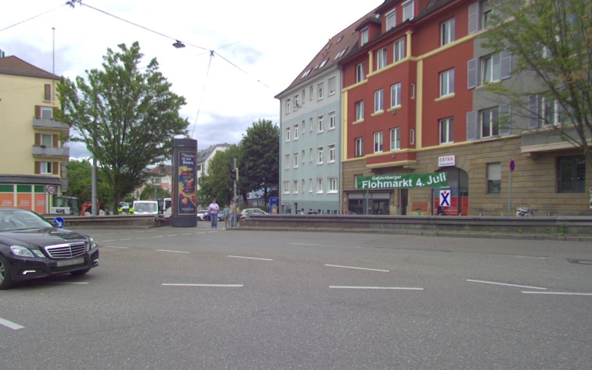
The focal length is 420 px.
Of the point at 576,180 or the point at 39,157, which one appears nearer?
the point at 576,180

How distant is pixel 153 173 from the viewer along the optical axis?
25.9 metres

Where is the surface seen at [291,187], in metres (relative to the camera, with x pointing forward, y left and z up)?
(49.91, 0.68, -0.28)

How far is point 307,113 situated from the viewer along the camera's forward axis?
46579 millimetres

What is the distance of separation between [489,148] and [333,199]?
17.5 meters

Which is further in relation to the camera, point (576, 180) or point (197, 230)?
point (576, 180)

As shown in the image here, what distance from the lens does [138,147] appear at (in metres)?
23.7

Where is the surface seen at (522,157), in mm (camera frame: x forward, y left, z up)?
(24609, -12554, 1467)

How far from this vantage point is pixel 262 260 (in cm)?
1011

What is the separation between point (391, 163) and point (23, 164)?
120 feet

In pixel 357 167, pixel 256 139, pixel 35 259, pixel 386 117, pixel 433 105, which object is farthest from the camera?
pixel 256 139

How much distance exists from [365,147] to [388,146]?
161 inches

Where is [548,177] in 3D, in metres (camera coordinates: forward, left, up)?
(23.32, -13.20, 0.39)

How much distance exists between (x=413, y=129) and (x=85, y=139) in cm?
2269

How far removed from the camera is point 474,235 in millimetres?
15347

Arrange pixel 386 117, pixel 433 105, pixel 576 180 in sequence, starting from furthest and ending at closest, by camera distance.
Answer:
pixel 386 117 → pixel 433 105 → pixel 576 180

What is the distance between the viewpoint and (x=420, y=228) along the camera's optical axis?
16610 mm

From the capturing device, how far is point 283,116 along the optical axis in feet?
171

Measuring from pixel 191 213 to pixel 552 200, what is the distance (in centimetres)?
1906

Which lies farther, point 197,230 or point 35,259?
point 197,230

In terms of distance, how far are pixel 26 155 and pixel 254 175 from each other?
1068 inches

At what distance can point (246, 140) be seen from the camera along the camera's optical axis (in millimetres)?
57481

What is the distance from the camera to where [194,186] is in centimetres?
2278
